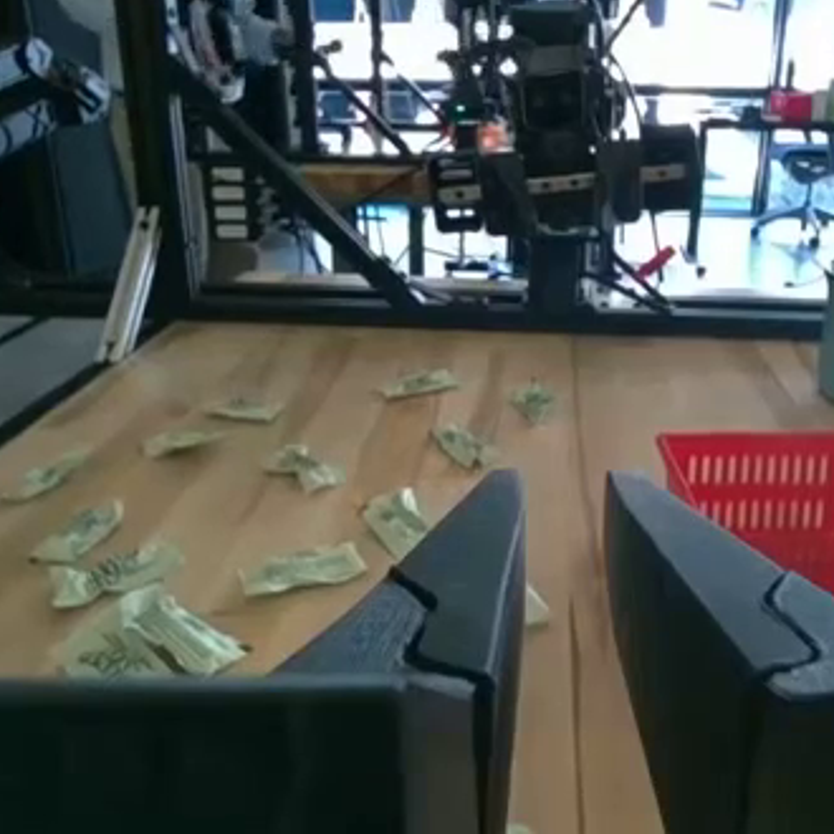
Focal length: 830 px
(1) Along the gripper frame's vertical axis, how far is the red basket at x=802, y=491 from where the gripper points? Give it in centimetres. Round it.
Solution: Shift 15 centimeters down.
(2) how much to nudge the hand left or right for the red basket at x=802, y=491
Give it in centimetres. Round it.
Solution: 15 centimeters right, roughly.
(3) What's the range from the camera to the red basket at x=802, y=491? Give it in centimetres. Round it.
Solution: Looks like 43 centimeters.
